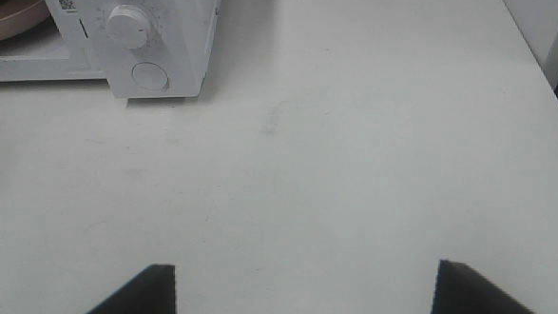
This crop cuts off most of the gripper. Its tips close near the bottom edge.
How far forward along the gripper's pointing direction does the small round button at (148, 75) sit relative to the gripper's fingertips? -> 15.7 inches.
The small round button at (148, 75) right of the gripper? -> No.
